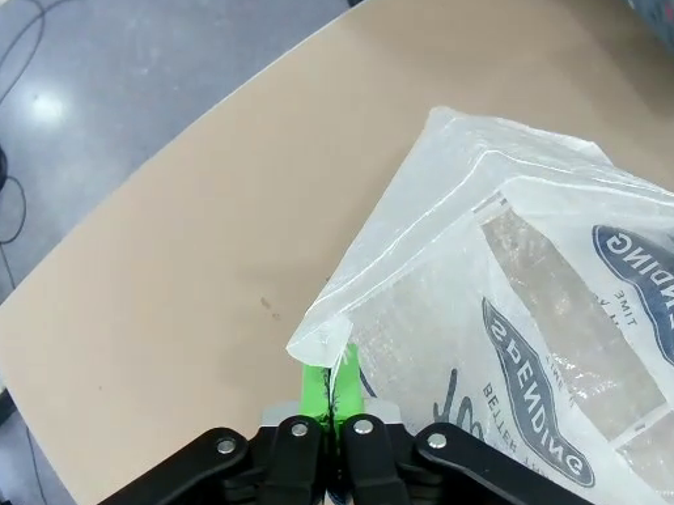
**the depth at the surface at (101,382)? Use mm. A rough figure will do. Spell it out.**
four hundred eight millimetres

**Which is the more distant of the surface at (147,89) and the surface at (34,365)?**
the surface at (147,89)

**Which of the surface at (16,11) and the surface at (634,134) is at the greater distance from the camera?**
the surface at (16,11)

